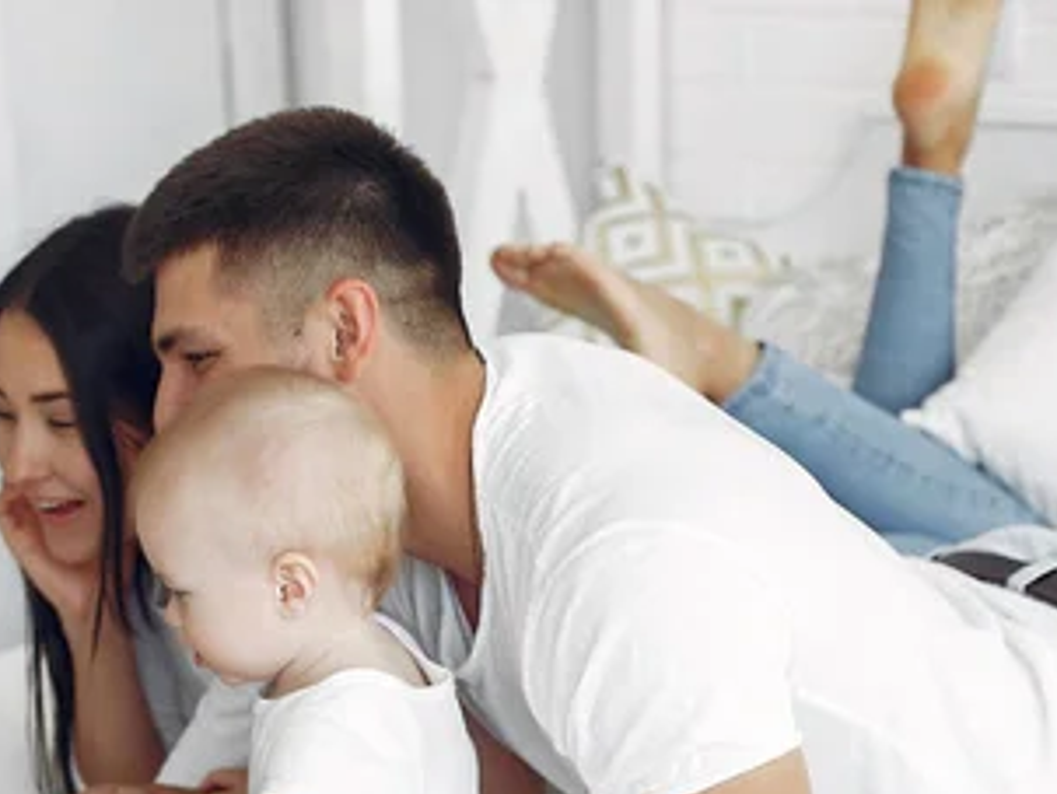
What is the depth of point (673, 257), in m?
2.826
